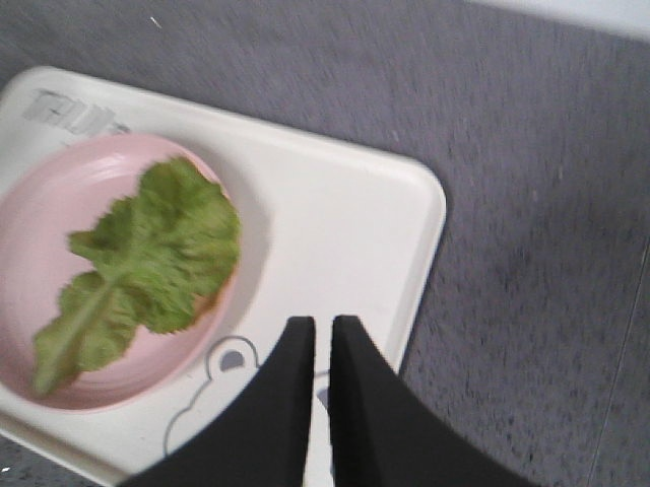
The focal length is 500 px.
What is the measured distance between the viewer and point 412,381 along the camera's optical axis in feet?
1.081

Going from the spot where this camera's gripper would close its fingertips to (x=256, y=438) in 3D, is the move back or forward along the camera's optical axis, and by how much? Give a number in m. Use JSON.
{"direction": "back", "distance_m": 0.052}

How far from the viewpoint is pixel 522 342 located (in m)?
0.332

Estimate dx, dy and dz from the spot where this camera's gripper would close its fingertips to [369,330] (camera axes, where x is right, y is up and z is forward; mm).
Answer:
(30, -43, 223)

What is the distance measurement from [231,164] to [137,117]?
9.9cm

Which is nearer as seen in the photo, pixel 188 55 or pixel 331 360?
pixel 331 360

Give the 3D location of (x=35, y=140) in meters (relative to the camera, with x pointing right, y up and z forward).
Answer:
(-0.249, 0.071, 0.438)

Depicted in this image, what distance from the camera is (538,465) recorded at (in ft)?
0.995

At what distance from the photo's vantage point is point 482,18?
443 millimetres

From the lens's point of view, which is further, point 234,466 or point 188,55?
point 188,55

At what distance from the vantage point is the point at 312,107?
1.390 ft

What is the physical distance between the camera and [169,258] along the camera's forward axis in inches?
13.54

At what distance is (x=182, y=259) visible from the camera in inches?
13.55

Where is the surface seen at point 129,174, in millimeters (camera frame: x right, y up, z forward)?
(-153, 38, 399)

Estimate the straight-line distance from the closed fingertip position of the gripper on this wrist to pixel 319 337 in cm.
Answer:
19.5

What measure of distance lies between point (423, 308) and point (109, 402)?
8.35 inches

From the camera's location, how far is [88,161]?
0.400m

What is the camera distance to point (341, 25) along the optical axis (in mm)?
458

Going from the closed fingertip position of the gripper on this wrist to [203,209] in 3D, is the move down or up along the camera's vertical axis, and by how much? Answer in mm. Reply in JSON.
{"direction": "up", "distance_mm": 40}

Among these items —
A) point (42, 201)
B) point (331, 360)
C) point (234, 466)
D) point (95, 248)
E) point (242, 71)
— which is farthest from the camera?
point (242, 71)

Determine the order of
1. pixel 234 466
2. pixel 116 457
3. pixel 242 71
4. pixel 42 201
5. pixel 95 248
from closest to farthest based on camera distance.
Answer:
pixel 234 466
pixel 116 457
pixel 95 248
pixel 42 201
pixel 242 71

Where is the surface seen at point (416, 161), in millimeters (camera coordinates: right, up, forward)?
(70, 46, 382)

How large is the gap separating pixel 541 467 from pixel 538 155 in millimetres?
216

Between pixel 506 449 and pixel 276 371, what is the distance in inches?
10.77

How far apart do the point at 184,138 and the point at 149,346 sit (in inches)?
6.70

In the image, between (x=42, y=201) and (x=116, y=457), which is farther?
(x=42, y=201)

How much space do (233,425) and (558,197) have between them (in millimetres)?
352
